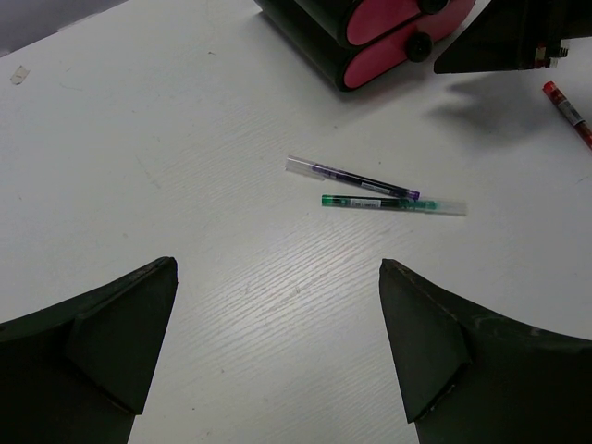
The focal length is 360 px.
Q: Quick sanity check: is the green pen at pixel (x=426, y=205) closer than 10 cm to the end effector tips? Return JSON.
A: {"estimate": false}
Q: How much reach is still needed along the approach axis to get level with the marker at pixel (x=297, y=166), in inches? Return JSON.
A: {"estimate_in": 8.4}
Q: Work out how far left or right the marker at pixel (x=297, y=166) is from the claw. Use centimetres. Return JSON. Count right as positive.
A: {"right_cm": 1.3}
